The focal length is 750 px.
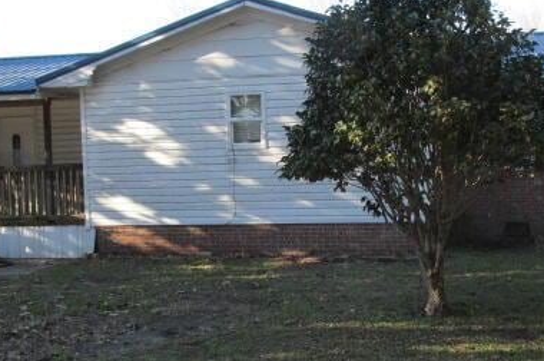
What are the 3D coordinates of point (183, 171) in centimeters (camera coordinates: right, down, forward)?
(-156, -16, 1348)

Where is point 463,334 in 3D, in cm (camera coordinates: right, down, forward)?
(177, 143, 688)

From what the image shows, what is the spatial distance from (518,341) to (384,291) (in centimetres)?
281

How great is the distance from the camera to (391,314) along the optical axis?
7.84 m

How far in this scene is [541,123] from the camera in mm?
6934

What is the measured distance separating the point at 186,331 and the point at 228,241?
5849 millimetres

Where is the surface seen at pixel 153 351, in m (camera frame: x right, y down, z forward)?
(-1.05, 1.52, 6.72)

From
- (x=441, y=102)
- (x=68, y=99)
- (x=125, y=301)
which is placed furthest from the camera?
(x=68, y=99)

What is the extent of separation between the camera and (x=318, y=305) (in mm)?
8496

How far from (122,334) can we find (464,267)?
5.70 meters

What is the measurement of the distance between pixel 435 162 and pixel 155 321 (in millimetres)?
3394

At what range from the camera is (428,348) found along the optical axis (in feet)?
21.0

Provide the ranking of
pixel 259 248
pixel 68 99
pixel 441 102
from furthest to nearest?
pixel 68 99 → pixel 259 248 → pixel 441 102

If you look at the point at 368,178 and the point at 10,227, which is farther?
the point at 10,227

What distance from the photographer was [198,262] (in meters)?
12.6

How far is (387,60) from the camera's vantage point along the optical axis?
272 inches

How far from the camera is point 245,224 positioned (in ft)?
43.5

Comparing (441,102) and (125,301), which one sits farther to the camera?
(125,301)

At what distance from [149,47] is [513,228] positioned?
7.24 meters

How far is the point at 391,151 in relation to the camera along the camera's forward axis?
6874 millimetres

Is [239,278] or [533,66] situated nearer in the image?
[533,66]

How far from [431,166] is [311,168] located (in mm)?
1151

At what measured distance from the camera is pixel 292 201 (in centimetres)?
1309
